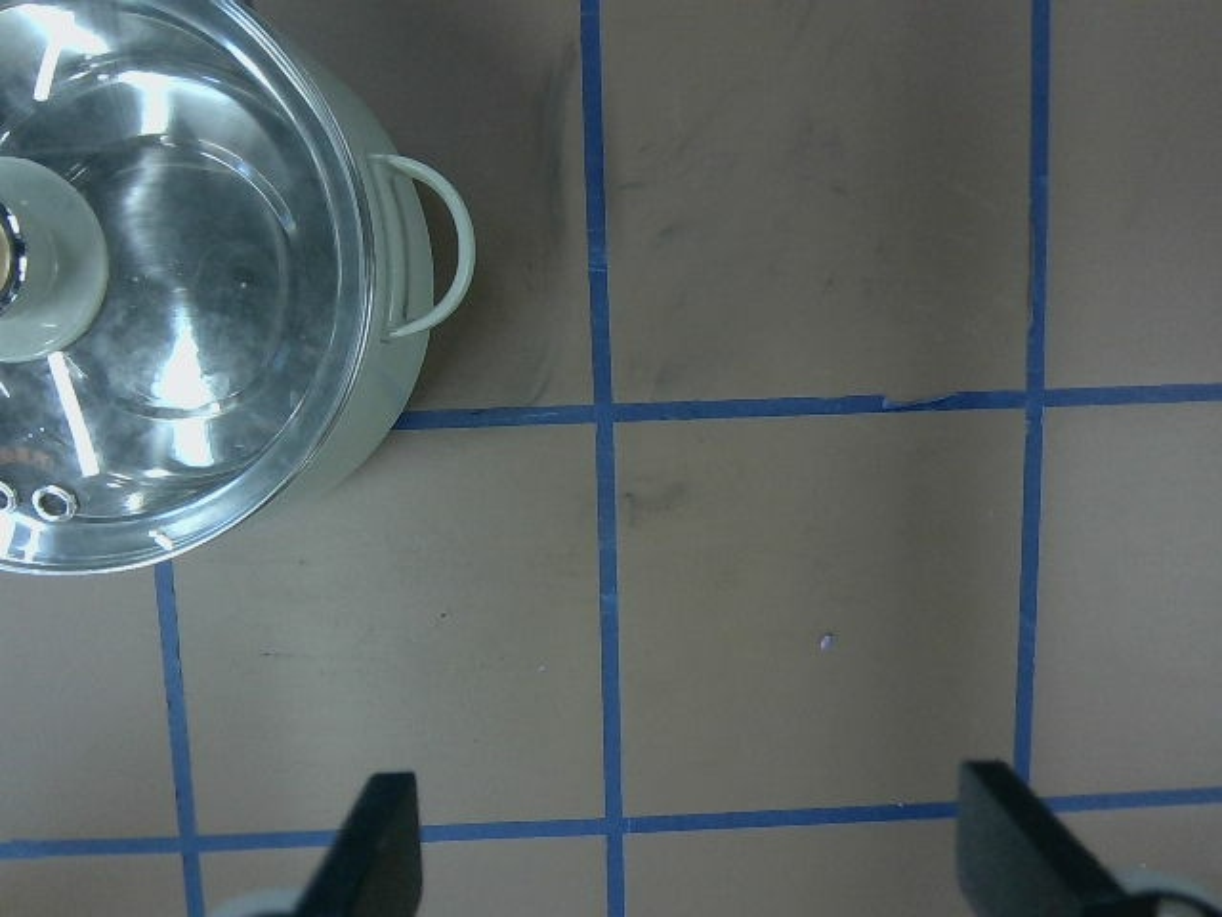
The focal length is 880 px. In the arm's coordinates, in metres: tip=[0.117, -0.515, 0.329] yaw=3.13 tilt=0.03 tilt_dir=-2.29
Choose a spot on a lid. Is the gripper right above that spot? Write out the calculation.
Lid: pixel (184, 220)
Going straight down, the gripper lands at: (628, 521)
Offset right in the image ≈ -0.195 m
Offset up in the image ≈ 0.151 m
Image right, in the arm's axes = (cos(yaw), sin(yaw)) = (cos(3.13), sin(3.13)) = (-1.000, 0.012)
Image up, in the arm's axes = (-sin(yaw), cos(yaw)) = (-0.012, -1.000)
Move = offset right × image right + offset up × image up = -0.195 × (-1.000, 0.012) + 0.151 × (-0.012, -1.000) = (0.193, -0.153) m
Goal = tip + move = (0.117, -0.515) + (0.193, -0.153) = (0.310, -0.668) m
Distance to move = √(0.193² + (-0.153)²) = 0.246 m
Lined up (within 0.02 m)? 0.246 ≥ 0.02, so no
